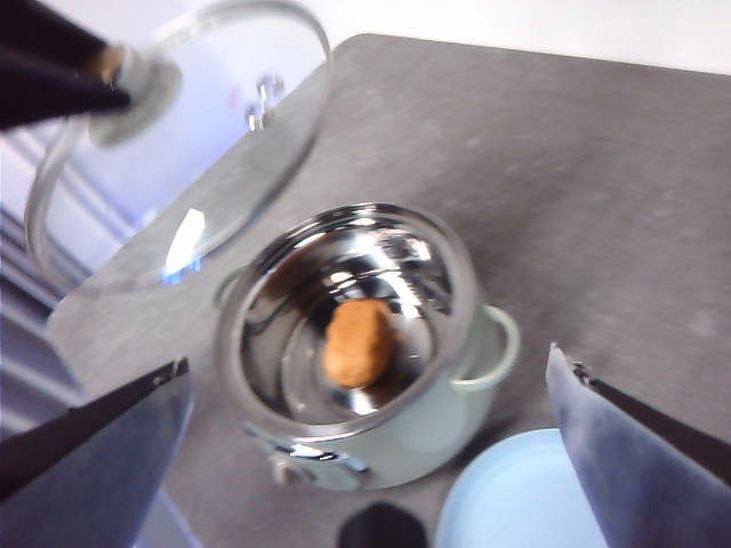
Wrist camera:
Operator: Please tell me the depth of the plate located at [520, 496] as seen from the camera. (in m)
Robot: 0.426
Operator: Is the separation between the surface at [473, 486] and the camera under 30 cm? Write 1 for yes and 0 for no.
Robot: 0
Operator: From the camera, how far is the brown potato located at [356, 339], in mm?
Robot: 454
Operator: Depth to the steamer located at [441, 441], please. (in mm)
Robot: 417
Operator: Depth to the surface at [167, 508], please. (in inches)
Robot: 21.2
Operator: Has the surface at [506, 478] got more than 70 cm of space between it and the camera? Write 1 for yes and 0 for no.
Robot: 0
